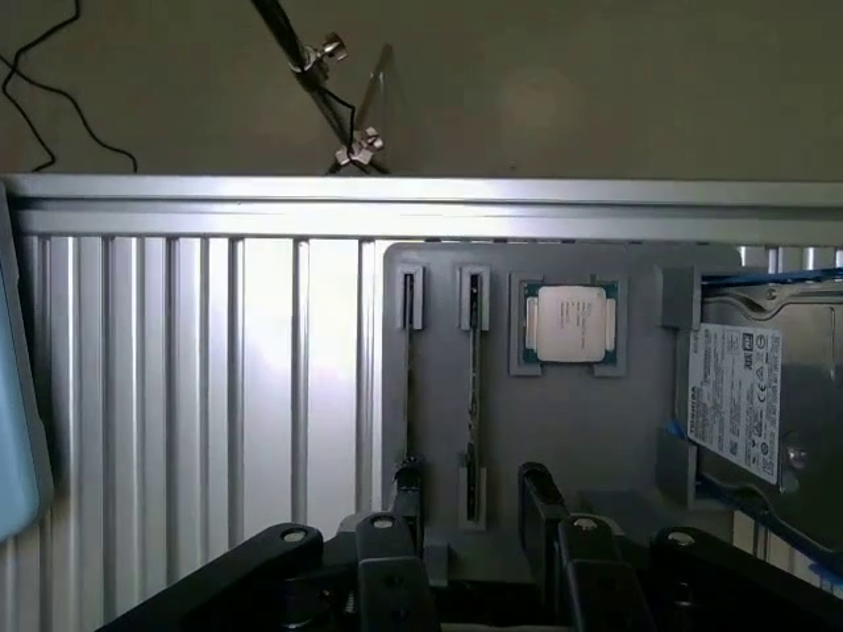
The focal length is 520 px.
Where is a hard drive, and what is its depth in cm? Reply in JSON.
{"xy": [765, 382], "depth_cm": 21.0}
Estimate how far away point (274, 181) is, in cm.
30.8
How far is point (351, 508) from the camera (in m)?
0.315
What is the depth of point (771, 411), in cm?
20.6
